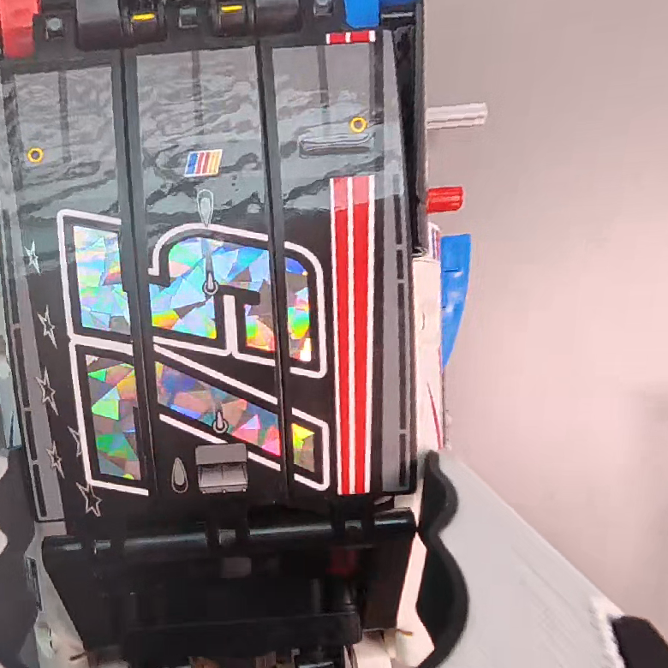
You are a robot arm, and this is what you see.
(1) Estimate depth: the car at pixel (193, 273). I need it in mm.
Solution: Around 126 mm.
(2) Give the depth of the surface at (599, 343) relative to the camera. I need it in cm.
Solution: Around 20.9 cm.
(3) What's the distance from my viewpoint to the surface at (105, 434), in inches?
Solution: Around 4.7 in.
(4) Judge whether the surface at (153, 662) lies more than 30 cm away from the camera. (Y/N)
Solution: N.
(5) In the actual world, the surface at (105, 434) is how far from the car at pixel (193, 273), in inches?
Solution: Around 1.3 in.
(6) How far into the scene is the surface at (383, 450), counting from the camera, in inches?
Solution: Around 5.0 in.
